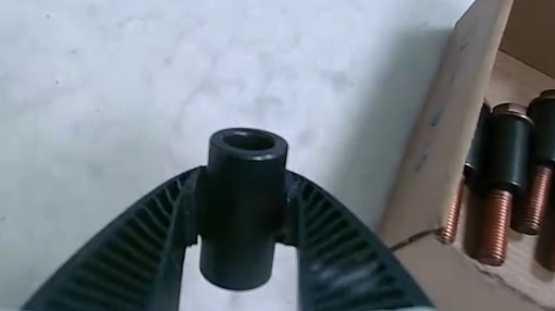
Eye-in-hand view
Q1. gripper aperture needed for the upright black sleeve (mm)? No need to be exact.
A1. 20 millimetres.

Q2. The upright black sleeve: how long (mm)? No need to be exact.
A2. 42 millimetres.

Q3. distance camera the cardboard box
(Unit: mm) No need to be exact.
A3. 185 millimetres.

